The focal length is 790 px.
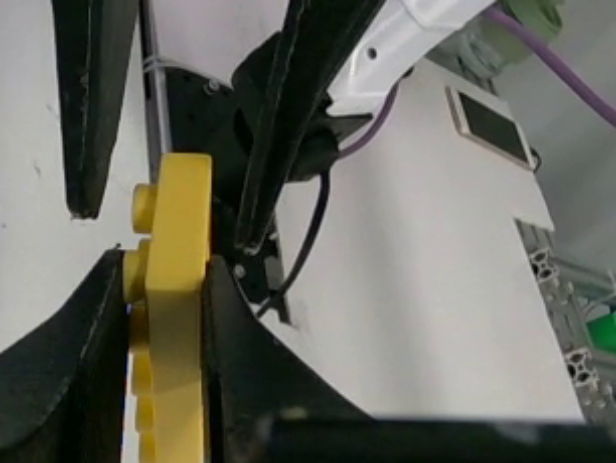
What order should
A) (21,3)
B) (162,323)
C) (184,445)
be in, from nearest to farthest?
1. (162,323)
2. (184,445)
3. (21,3)

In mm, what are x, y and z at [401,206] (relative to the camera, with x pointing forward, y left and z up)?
(806, -91, 26)

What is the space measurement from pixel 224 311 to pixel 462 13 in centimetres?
38.0

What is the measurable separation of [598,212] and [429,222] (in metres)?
1.030

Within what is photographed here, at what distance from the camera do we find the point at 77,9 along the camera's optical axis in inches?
4.96

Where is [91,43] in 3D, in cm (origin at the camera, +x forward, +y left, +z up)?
(13.0, 3.7, 3.2)

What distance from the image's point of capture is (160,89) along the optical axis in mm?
615

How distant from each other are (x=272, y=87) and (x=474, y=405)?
0.643 m

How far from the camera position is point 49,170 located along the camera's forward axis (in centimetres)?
51.0

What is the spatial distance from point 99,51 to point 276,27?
0.673m

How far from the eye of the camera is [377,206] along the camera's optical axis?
77.6 cm

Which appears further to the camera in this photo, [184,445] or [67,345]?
[184,445]

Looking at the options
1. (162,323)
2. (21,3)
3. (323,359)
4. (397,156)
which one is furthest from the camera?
(397,156)

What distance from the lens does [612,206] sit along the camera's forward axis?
172.8cm

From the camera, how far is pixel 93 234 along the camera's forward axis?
20.23 inches

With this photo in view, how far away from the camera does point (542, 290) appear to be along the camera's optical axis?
938 mm

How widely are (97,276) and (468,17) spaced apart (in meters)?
0.377

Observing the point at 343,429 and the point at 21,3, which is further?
the point at 21,3

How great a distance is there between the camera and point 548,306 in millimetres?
930

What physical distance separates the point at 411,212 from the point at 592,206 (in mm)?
1012

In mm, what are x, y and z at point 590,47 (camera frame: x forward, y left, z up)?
(1227, -420, 278)

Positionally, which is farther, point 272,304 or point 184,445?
point 272,304

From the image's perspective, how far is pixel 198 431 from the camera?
0.526 feet
